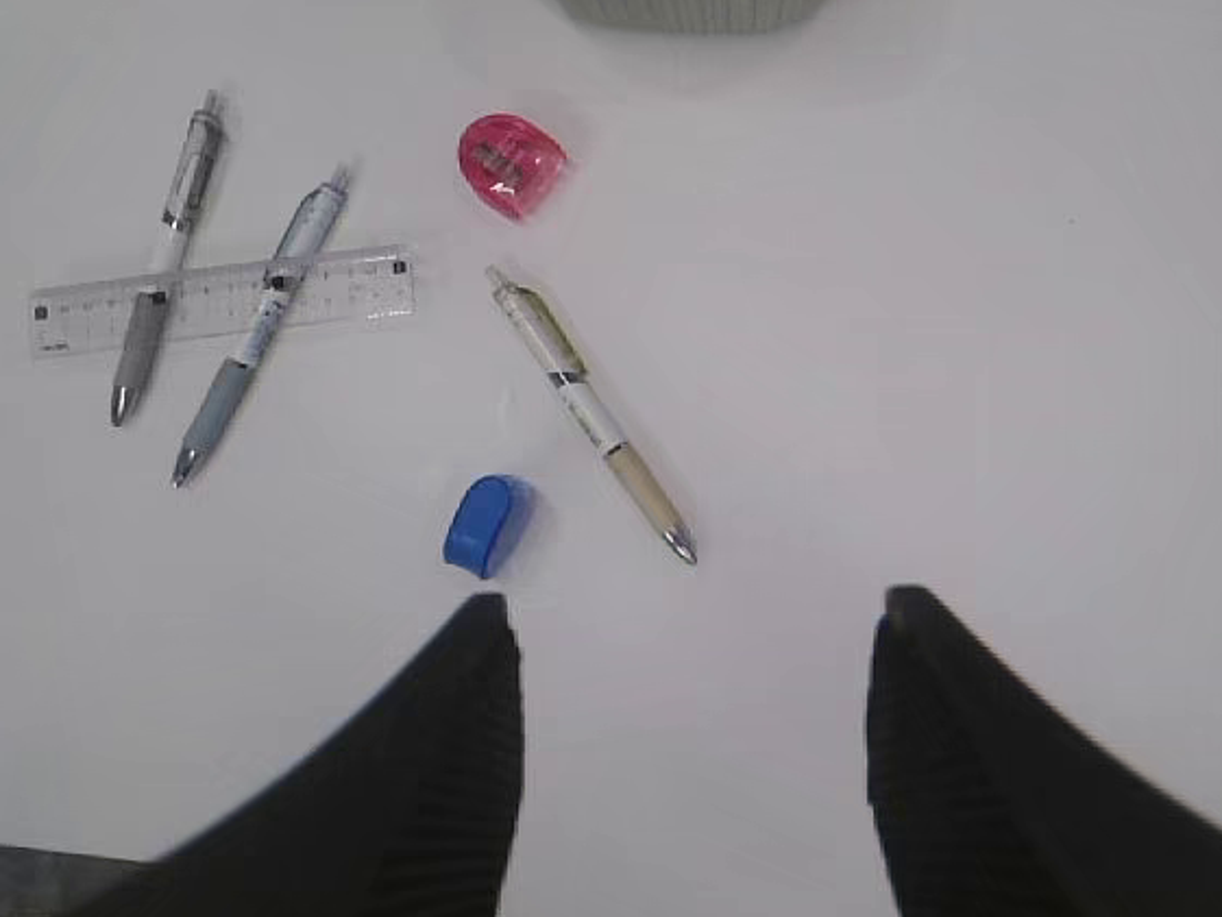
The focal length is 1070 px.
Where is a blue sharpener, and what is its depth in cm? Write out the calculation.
Location: (495, 508)
Edges: (466, 568), (512, 477)
Size in the image = √((512 - 466)² + (568 - 477)²) = 102 px
True size ≈ 3.8 cm
Distance from the camera = focal length · true size / size in the image = 1070 · 3.8 / 102 = 39.9 cm
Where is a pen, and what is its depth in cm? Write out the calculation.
Location: (526, 308)
Edges: (497, 268), (695, 562)
Size in the image = √((695 - 497)² + (562 - 268)²) = 354 px
True size ≈ 14.8 cm
Distance from the camera = focal length · true size / size in the image = 1070 · 14.8 / 354 = 44.7 cm
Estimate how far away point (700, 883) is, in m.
0.398
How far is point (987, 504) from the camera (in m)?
0.418
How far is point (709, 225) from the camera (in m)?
0.448
